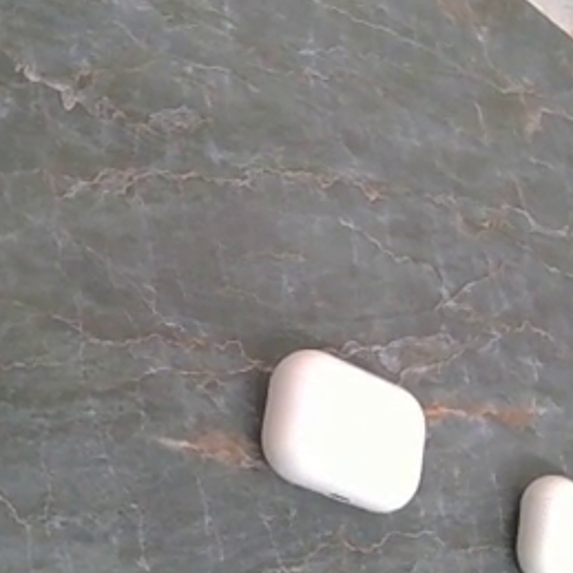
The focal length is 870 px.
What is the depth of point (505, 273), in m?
0.383
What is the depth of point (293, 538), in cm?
27.6
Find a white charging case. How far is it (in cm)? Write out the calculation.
Location: (346, 432)
Edges: (321, 494), (367, 372)
Span in pixels = √((367 - 321)² + (494 - 372)²) = 130 px
Actual span ≈ 4.3 cm
Depth = focal length · actual span / span in pixels = 870 · 4.3 / 130 = 28.8 cm
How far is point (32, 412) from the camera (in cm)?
24.1
